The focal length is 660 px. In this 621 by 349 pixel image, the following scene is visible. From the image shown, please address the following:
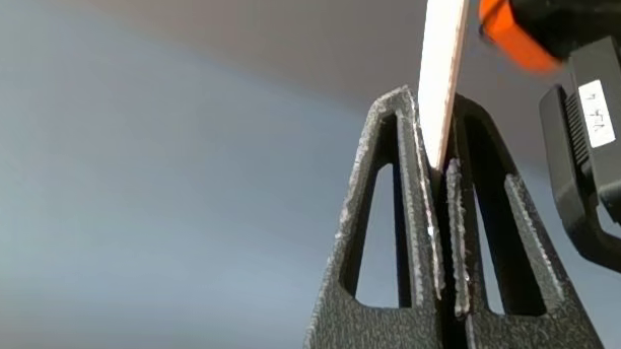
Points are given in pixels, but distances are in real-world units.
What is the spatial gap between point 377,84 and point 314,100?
124 mm

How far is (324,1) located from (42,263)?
0.703 m

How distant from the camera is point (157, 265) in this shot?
4.110ft

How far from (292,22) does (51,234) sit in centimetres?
56.9

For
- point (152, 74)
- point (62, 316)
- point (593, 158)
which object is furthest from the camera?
point (62, 316)

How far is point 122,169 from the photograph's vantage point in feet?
3.560

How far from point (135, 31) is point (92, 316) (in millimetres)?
688

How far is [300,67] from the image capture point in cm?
100.5

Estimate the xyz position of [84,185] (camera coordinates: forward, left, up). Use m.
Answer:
(1.113, 0.366, -0.015)

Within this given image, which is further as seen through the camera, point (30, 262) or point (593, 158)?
point (30, 262)

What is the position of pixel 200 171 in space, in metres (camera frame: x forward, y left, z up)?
(1.082, 0.174, 0.006)

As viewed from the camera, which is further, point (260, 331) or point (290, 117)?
point (260, 331)

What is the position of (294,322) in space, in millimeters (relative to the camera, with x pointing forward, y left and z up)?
(1371, 27, -301)

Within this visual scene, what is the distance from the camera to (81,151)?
106.1 cm

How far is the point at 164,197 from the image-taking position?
112.6cm

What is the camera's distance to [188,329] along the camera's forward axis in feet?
4.590

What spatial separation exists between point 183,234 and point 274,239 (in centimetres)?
16.1

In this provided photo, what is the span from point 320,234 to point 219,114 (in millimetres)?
307

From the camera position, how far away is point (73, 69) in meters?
0.957

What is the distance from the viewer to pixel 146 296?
4.333ft

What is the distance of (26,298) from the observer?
4.381 ft

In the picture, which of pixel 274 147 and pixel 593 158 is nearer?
pixel 593 158

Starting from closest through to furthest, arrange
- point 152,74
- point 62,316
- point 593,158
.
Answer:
point 593,158, point 152,74, point 62,316
